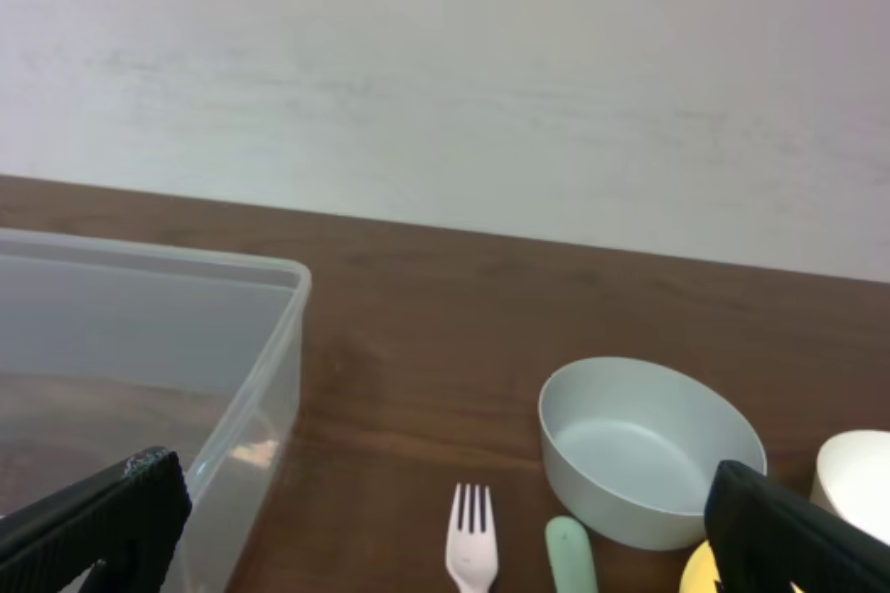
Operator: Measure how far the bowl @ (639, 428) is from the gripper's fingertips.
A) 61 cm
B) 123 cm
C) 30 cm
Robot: C) 30 cm
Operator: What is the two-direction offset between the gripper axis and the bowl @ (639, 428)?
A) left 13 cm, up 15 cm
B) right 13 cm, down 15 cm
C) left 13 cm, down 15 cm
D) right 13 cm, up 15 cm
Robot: B) right 13 cm, down 15 cm
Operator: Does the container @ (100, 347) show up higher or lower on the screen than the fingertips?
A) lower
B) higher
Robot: B) higher
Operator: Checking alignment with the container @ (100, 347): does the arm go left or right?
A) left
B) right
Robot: A) left
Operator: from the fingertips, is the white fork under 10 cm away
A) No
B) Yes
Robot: A) No
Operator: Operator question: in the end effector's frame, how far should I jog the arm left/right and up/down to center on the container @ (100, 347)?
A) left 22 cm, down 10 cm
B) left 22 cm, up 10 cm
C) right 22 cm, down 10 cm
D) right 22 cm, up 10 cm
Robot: A) left 22 cm, down 10 cm
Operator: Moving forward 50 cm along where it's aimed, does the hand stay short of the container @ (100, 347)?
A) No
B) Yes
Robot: A) No
